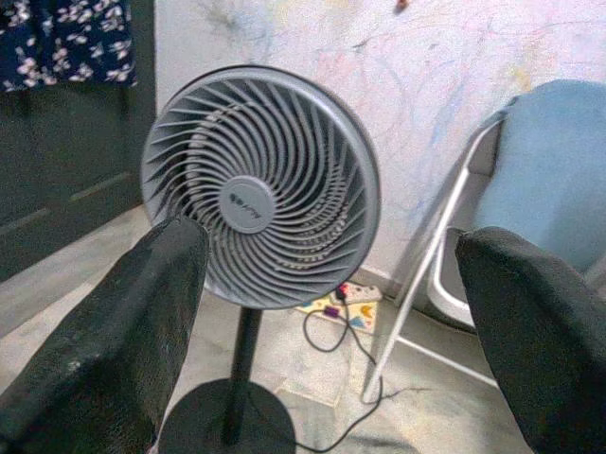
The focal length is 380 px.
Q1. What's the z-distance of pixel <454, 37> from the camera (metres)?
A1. 0.908 m

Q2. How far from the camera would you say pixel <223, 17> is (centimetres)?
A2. 108.6 cm

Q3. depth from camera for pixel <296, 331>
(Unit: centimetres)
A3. 107.3 cm

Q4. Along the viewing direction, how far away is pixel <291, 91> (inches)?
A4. 13.6 in

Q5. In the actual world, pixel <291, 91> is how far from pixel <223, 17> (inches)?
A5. 35.4 in

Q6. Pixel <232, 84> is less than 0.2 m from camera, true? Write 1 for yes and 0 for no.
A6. 0

